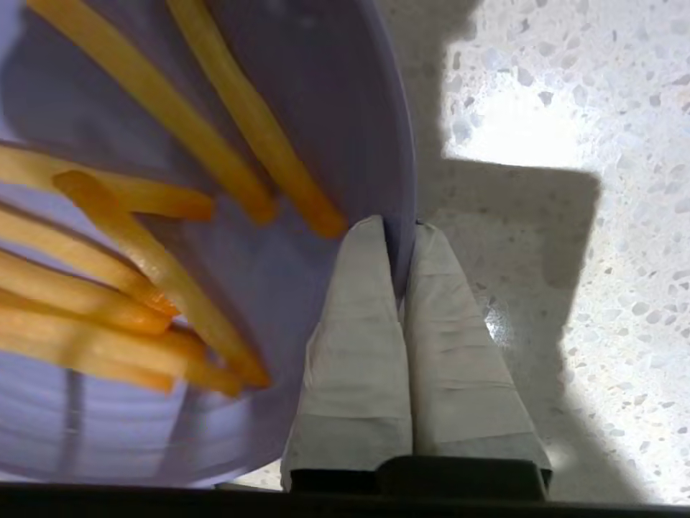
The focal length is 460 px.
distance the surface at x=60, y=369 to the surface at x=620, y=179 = 8 in
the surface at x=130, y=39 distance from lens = 5 in
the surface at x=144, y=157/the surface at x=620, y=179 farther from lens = The surface at x=144, y=157
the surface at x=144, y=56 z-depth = 5 in
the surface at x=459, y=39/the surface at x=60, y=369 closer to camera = The surface at x=459, y=39
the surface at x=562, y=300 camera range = 5 in
